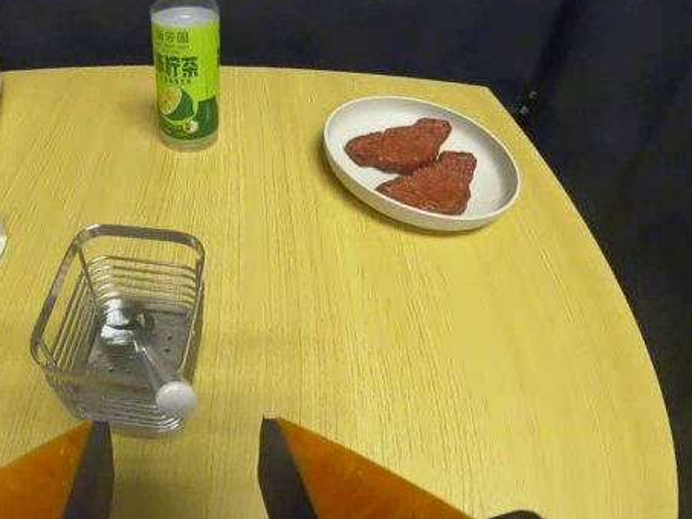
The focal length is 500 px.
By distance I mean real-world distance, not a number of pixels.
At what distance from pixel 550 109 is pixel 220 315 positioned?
0.785 meters

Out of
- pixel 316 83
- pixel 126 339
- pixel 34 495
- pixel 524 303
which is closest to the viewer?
pixel 34 495

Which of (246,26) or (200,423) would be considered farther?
(246,26)

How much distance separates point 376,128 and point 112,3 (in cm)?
39.9

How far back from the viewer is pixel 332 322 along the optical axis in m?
0.326

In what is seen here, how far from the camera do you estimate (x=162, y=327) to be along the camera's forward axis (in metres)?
0.272

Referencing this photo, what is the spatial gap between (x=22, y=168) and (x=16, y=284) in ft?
0.535

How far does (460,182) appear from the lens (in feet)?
1.458

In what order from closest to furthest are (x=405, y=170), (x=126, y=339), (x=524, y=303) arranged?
(x=126, y=339)
(x=524, y=303)
(x=405, y=170)

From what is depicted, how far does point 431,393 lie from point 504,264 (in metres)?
0.150

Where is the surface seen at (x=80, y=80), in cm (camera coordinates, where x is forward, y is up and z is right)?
(51.2, 25.6, -31.2)

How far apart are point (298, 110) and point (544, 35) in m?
0.542

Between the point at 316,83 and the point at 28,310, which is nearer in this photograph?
the point at 28,310

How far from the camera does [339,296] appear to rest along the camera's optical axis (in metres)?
0.343

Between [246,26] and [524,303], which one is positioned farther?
[246,26]

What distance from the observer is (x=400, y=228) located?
40.7 centimetres

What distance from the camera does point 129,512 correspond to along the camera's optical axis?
210mm

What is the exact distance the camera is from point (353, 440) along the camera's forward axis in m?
0.269

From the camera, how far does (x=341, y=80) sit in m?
0.591

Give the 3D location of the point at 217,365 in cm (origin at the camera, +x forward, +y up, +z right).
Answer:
(28.6, -7.4, -7.4)

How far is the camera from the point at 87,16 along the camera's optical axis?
52.5cm

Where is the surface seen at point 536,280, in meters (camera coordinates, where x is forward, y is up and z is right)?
(0.393, -0.021, 0.160)

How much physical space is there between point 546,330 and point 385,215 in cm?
16.8
